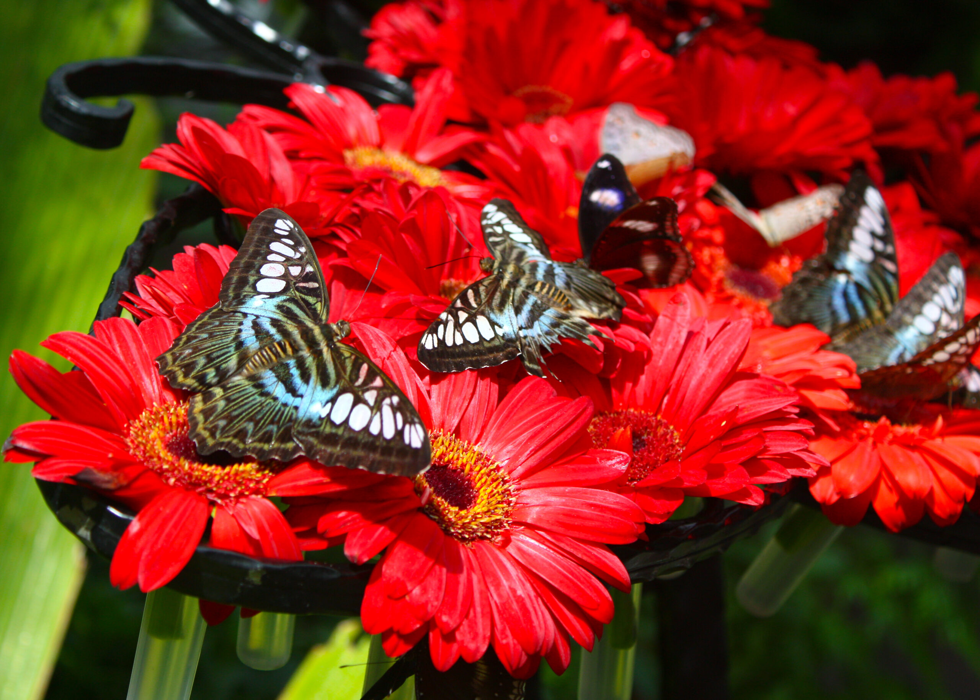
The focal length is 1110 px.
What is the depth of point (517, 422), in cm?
30.2
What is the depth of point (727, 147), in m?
0.46
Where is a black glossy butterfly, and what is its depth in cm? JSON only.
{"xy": [288, 368], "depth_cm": 27.9}
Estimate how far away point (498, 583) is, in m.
0.27
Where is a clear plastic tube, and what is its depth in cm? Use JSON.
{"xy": [613, 652], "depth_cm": 34.2}
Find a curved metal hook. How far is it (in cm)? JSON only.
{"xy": [145, 81], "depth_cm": 42.1}
